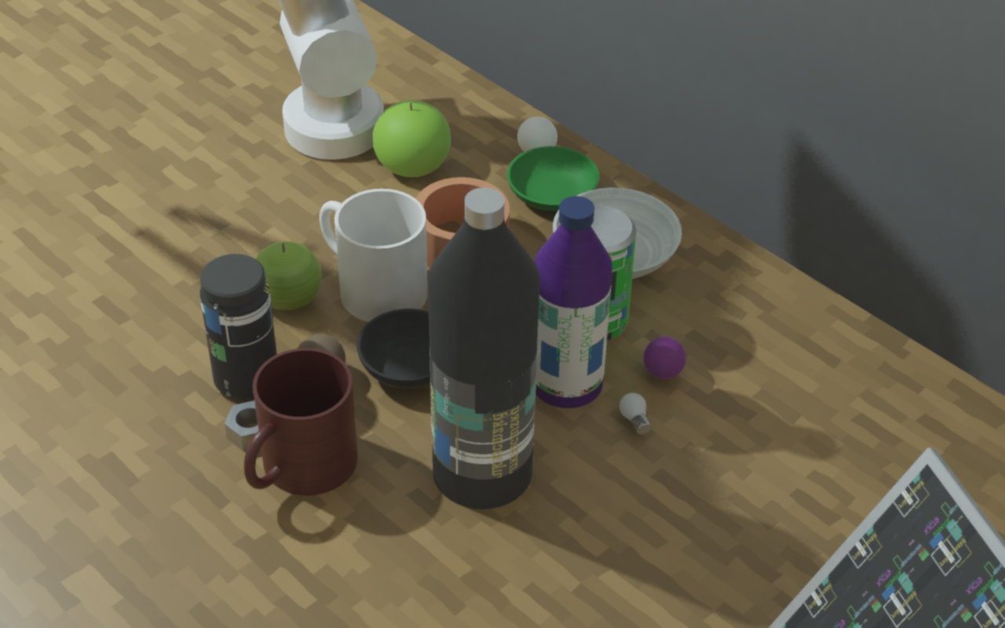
1. What is the distance between the camera and the mug at (303, 441), in cm? A rough figure will do. Digits only.
138
2. What's the depth to the ball at (536, 133), in cm? A rough figure will do. Digits only.
174
3. Give me the depth of the surface at (972, 520). In cm, please. A rough figure will do. Digits only.
118
4. How far away from the viewer does the bottle at (483, 359) sit, in cm? A rough figure will do. Digits only.
129
5. If I'm looking through this camera, how far away is the surface at (507, 494), in cm? A rough figure will do. Digits only.
141
